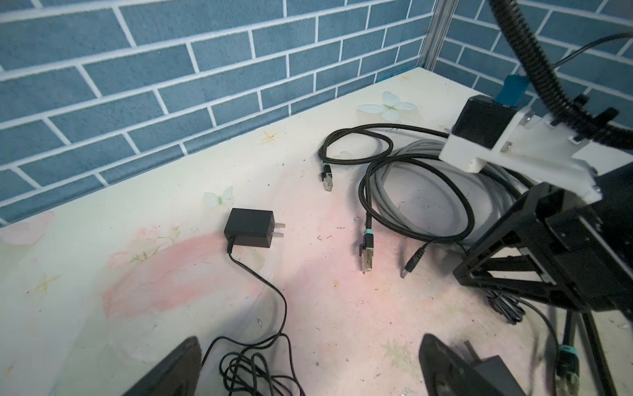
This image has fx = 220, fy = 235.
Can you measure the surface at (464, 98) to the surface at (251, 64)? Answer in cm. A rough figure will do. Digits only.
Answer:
44
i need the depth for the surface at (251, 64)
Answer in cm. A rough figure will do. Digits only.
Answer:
37
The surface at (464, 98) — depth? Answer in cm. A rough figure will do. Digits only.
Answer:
47
